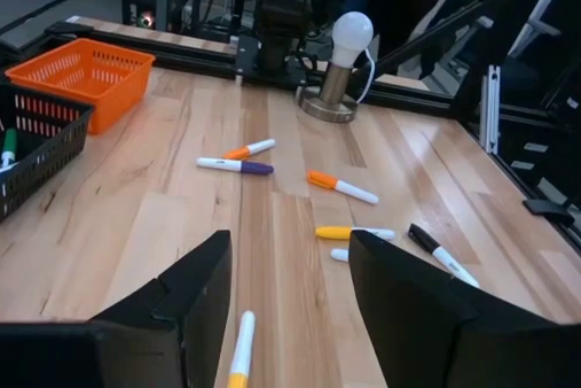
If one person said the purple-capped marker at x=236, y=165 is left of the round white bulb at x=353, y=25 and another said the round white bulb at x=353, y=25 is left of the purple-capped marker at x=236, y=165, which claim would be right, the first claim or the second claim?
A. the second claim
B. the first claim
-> B
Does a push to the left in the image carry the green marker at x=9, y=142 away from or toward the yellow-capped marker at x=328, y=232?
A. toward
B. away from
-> B
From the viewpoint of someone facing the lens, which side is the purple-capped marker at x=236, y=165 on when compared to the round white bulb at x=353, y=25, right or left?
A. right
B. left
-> A
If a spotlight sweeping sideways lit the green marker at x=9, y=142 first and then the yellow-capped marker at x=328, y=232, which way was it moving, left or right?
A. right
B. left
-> A
